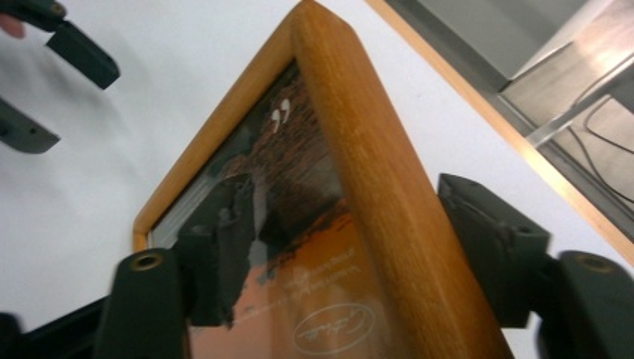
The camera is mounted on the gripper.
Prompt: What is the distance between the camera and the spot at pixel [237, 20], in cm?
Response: roughly 32.4cm

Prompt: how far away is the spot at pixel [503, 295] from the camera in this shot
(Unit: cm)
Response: roughly 6.7cm

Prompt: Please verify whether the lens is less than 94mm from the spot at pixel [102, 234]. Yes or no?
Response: no

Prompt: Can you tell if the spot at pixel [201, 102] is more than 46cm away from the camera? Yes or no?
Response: no

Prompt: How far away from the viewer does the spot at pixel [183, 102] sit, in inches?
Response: roughly 10.2in

